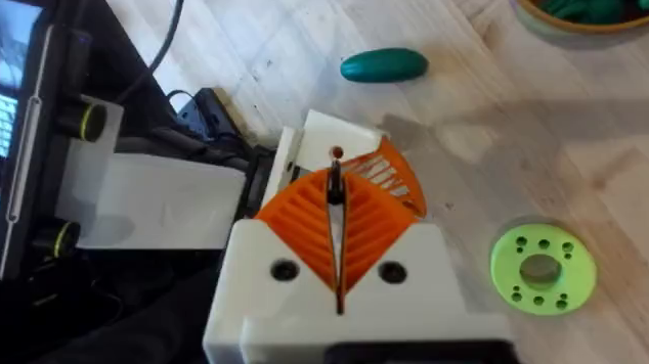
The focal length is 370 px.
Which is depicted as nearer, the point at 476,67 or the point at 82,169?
the point at 82,169

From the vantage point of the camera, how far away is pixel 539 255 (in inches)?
14.56

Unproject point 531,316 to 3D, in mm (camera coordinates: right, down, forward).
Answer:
(214, 139, 385)

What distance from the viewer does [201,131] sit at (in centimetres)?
50.3

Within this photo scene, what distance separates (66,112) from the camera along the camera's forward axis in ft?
0.582

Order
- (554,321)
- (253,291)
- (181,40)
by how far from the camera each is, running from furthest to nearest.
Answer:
(181,40)
(554,321)
(253,291)

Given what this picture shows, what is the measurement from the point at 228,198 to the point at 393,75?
218mm

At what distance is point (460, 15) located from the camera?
36.8 centimetres

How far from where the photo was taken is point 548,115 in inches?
13.83

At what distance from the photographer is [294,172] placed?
0.268 m

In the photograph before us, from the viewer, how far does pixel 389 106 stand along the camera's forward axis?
1.345ft

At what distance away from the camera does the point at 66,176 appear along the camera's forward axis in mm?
196

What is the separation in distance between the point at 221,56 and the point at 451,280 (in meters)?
0.456

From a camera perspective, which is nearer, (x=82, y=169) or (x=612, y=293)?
(x=82, y=169)

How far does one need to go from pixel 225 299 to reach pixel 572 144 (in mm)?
360

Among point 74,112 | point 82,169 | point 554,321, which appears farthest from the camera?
point 554,321

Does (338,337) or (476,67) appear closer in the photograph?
(338,337)

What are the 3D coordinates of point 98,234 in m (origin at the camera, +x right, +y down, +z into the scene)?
(-0.128, 0.030, 0.215)

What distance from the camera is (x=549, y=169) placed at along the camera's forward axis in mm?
358

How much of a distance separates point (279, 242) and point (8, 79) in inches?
6.01

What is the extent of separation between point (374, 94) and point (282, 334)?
0.357m

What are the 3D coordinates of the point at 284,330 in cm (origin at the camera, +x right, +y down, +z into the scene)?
(-1.0, 3.6, 9.2)

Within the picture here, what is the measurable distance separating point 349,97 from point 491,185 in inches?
7.10
